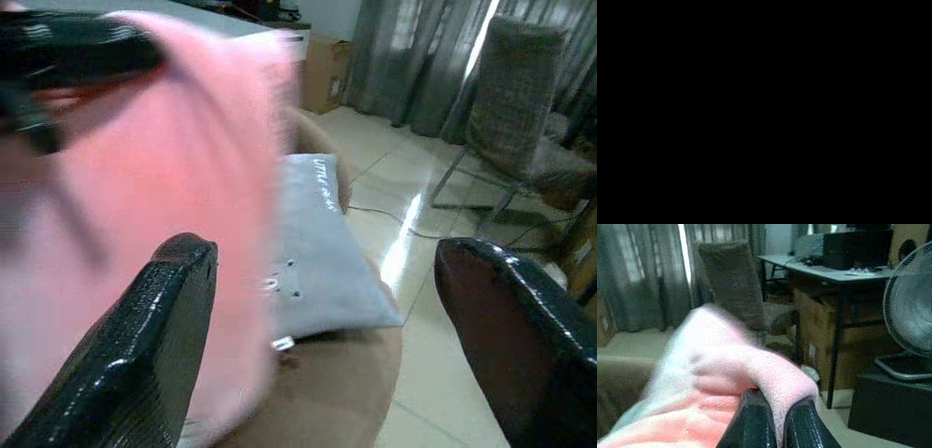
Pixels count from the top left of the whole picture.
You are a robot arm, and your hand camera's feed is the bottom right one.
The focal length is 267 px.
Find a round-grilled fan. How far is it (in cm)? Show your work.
Pixel: (923, 307)
Opposite edges: (916, 249), (916, 378)
Apparent span = 378 - 249 = 129 px
Physical span ~ 48.3 cm
Distance from the camera = focal length * physical span / apparent span = 267 * 48.3 / 129 = 100.0 cm
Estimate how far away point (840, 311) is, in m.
1.157
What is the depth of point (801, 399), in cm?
8.0
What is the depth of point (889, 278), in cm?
106.5
